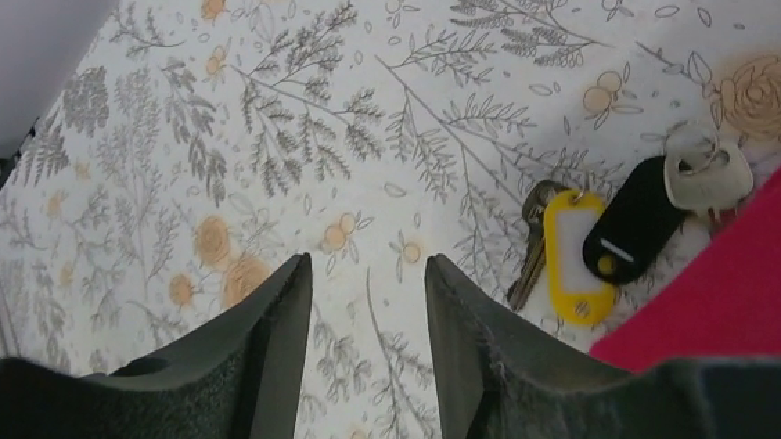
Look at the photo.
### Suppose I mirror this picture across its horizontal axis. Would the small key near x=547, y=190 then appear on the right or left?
right

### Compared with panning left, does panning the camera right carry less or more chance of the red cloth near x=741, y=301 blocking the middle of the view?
more

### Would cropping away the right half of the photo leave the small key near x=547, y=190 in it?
no

